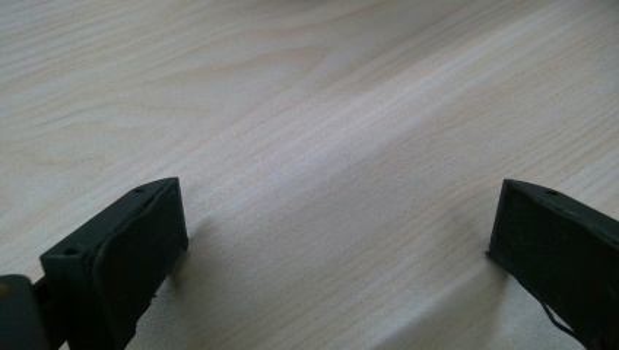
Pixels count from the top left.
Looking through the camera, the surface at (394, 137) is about 4.5 in away.
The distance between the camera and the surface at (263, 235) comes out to 3.9 in.
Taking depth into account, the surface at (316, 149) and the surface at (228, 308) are 2.3 in apart.
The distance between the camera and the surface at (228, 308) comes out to 3.6 in.
